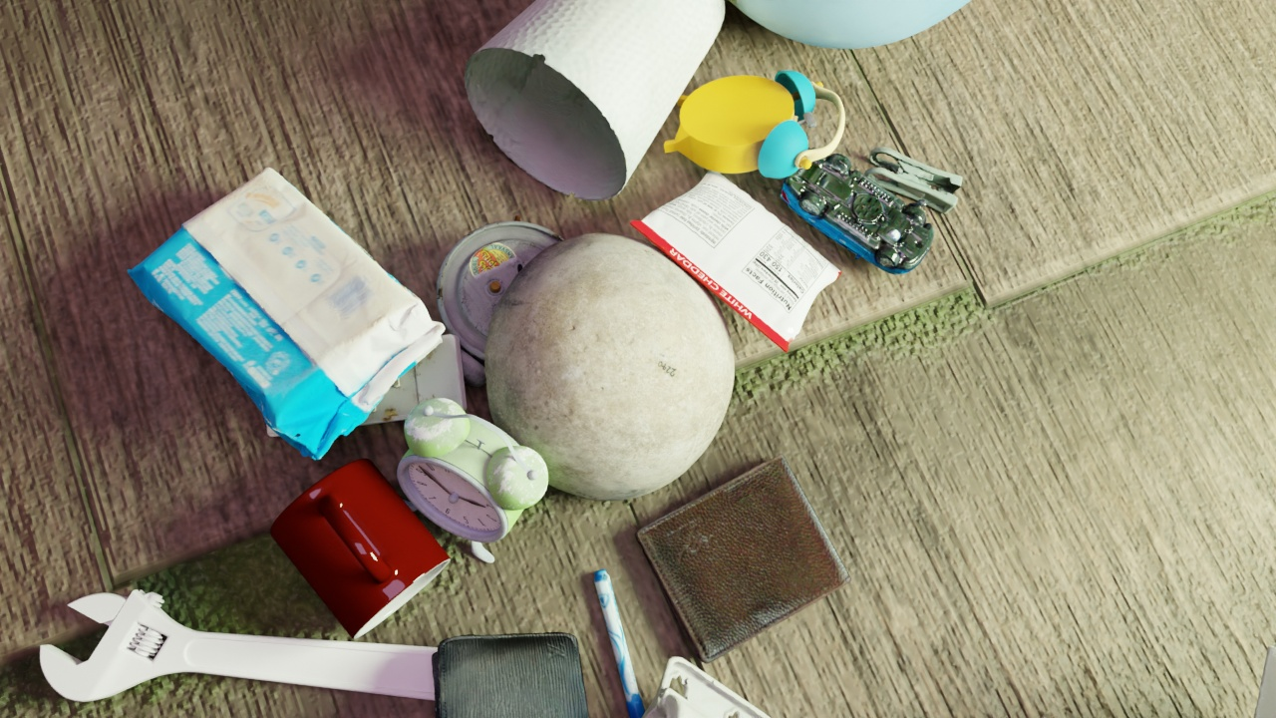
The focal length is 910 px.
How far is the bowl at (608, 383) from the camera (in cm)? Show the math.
Edge pixels: (608, 233), (608, 500)
Real span ≈ 17.0 cm
Span in the image = 500 - 233 = 267 px
Depth = focal length * real span / span in the image = 910 * 17.0 / 267 = 57.9 cm
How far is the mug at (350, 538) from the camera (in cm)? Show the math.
Edge pixels: (311, 485), (404, 604)
Real span ≈ 9.1 cm
Span in the image = sqrt((404 - 311)^2 + (604 - 485)^2) = 151 px
Depth = focal length * real span / span in the image = 910 * 9.1 / 151 = 54.8 cm
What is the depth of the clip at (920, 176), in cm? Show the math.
Edge pixels: (868, 154), (959, 189)
Real span ≈ 7.7 cm
Span in the image = sqrt((959 - 868)^2 + (189 - 154)^2) = 97 px
Depth = focal length * real span / span in the image = 910 * 7.7 / 97 = 72.2 cm
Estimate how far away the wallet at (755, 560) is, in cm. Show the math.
Edge pixels: (667, 597), (817, 516)
Real span ≈ 11.4 cm
Span in the image = sqrt((817 - 667)^2 + (597 - 516)^2) = 170 px
Depth = focal length * real span / span in the image = 910 * 11.4 / 170 = 61.0 cm
